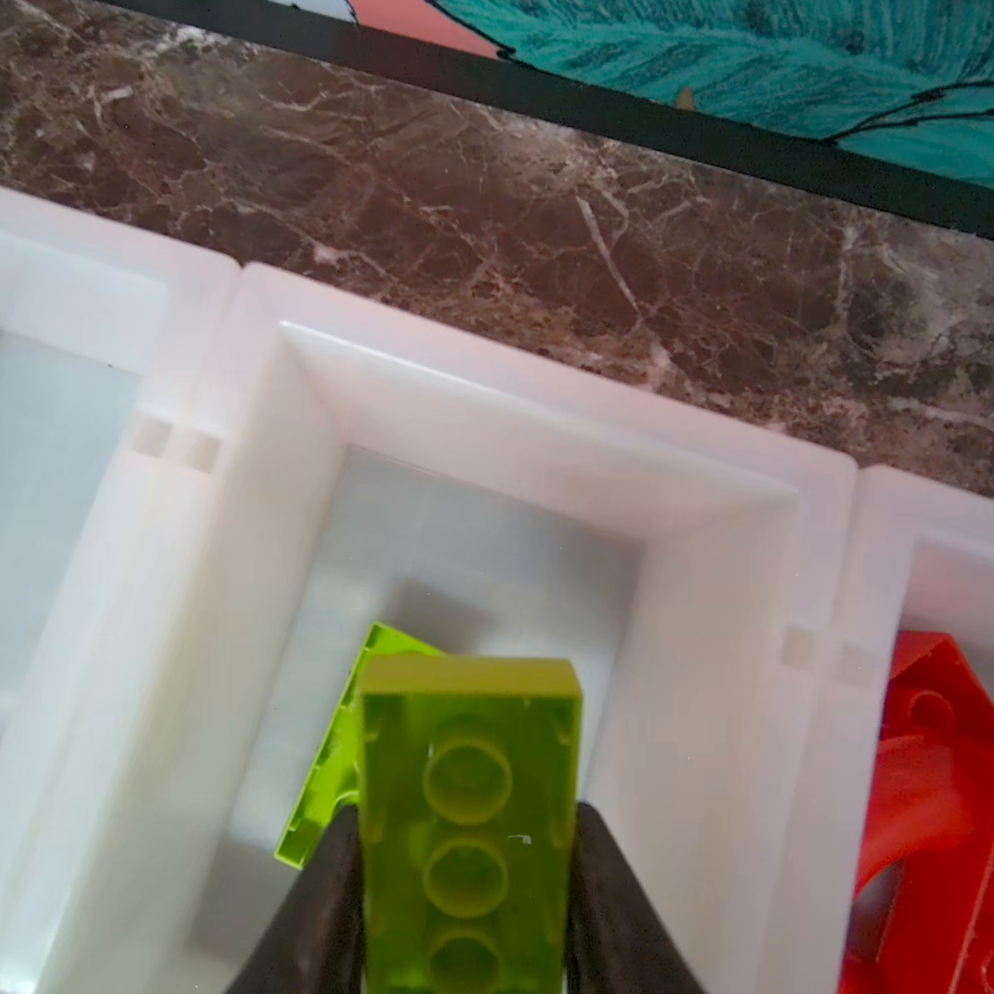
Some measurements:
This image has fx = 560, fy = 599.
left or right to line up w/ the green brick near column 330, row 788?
left
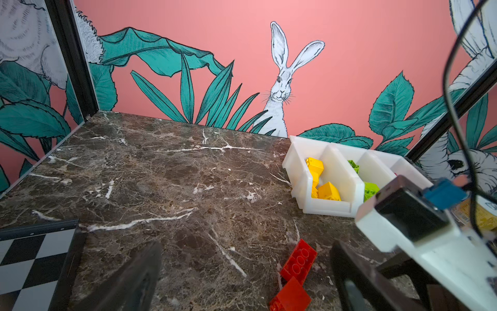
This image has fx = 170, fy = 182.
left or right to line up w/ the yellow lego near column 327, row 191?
right
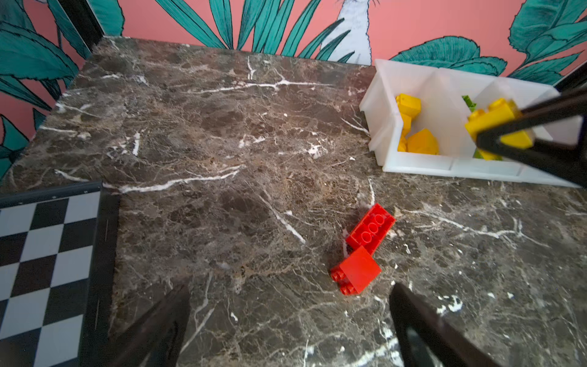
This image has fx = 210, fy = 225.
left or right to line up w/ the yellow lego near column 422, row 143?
right
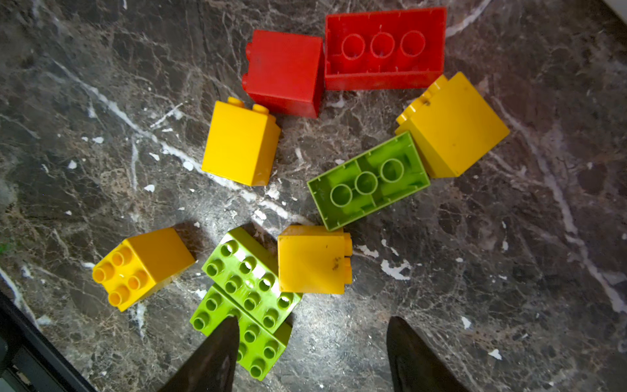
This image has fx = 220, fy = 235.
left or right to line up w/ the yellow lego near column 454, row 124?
right
